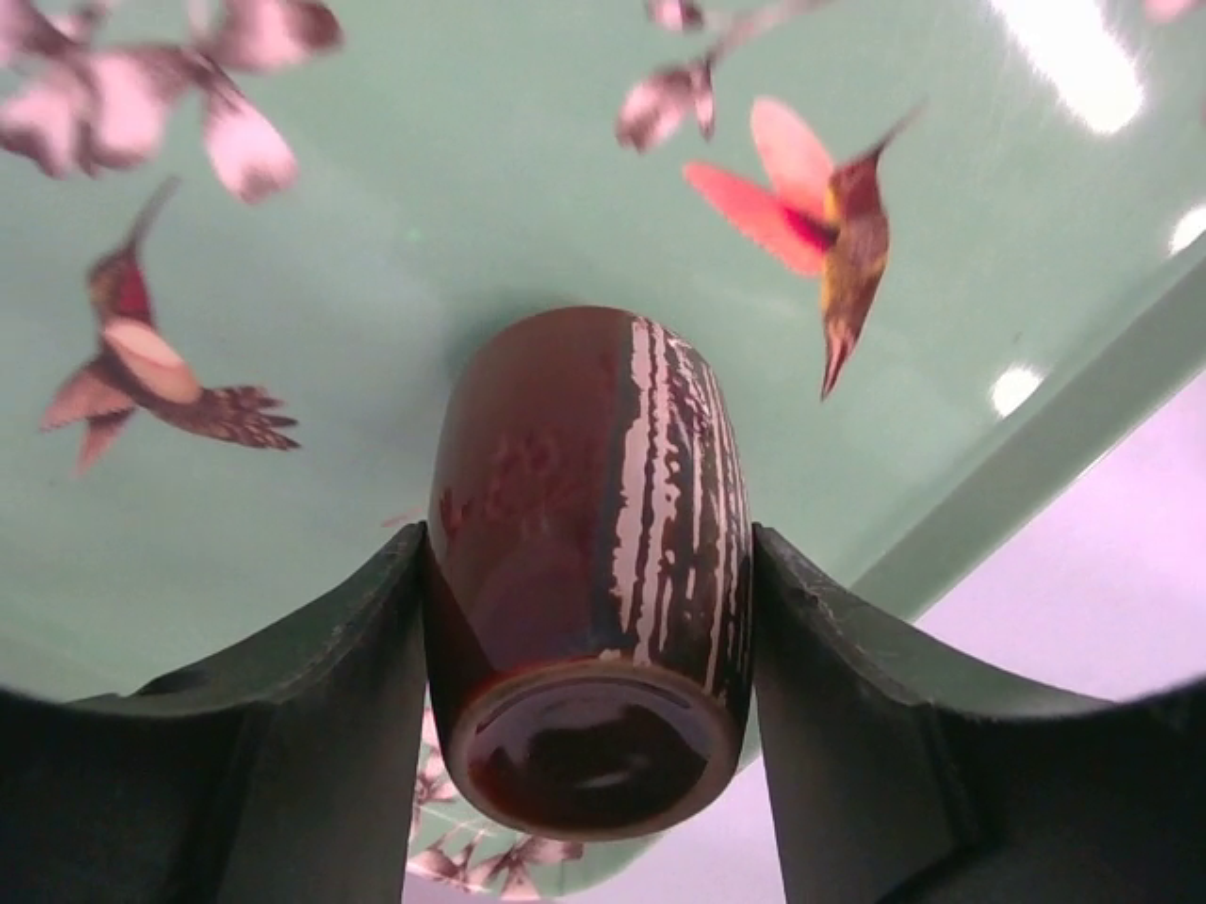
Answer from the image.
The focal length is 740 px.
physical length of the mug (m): 0.098
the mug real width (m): 0.054
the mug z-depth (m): 0.101
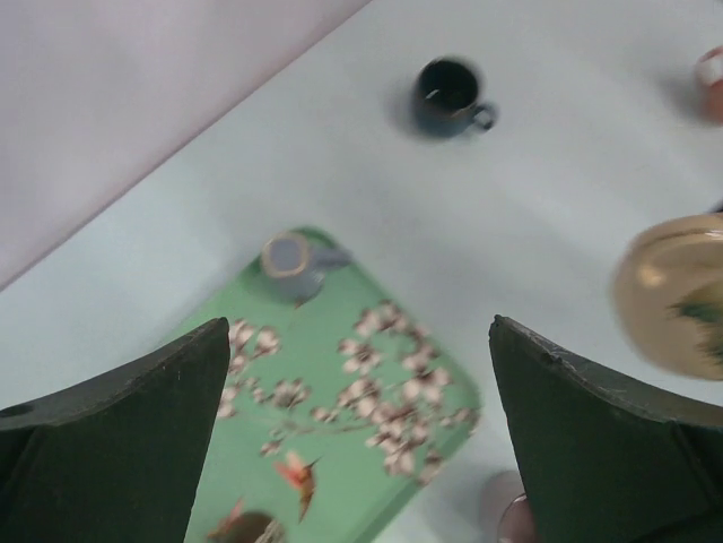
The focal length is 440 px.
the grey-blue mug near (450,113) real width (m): 0.079
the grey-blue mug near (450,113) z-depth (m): 0.502
